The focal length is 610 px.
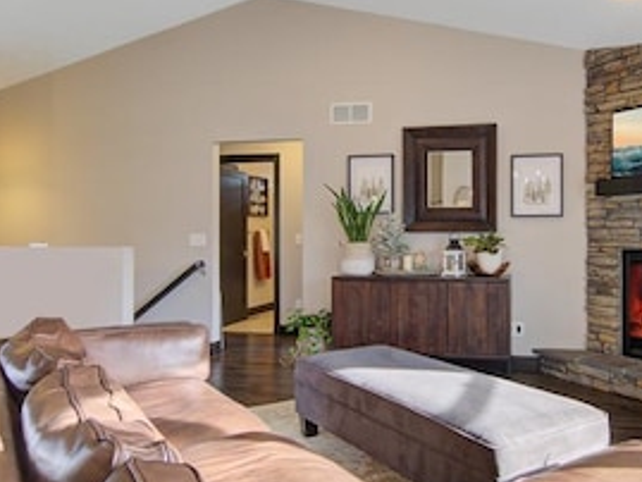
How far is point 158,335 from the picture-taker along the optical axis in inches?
122

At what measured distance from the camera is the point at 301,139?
19.4ft

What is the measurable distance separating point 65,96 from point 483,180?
4.43 meters

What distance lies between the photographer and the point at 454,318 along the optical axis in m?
4.88

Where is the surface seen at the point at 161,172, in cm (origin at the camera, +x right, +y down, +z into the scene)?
(-154, -68, 646)

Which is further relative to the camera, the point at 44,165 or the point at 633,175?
the point at 44,165

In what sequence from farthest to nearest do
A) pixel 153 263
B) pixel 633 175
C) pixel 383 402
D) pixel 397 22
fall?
pixel 153 263, pixel 397 22, pixel 633 175, pixel 383 402

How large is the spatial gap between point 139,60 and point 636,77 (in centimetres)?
475

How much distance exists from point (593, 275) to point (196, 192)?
3876 millimetres

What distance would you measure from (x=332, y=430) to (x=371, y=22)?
153 inches

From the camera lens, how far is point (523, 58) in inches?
197

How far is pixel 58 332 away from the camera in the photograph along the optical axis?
2.51 meters

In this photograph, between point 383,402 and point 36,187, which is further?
point 36,187

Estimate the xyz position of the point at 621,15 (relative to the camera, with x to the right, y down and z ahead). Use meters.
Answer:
(2.10, -1.56, 3.96)

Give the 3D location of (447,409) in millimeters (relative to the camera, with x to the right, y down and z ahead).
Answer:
(527, 682, 2386)

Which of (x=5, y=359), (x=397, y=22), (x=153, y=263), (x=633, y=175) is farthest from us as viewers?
(x=153, y=263)

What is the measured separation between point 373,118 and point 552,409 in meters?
3.78

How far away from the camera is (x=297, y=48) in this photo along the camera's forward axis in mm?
5893

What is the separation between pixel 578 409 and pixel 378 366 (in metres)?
1.14

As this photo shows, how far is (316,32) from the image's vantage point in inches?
228

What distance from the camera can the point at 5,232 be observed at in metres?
7.07

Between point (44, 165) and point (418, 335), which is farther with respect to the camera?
point (44, 165)

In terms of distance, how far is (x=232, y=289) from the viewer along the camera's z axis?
7.42m
